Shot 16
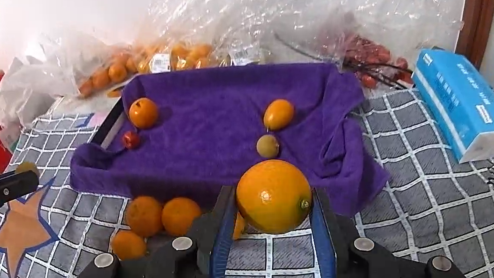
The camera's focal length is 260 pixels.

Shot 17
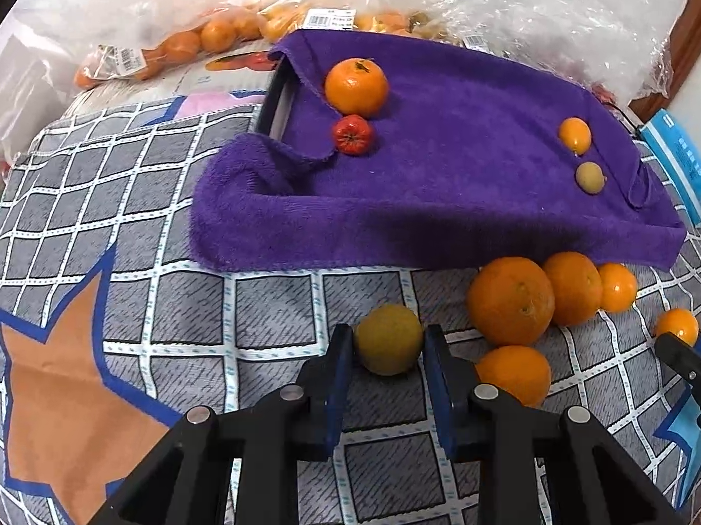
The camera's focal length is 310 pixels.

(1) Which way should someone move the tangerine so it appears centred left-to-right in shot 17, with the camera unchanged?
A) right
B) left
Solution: B
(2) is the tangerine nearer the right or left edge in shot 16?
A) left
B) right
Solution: A
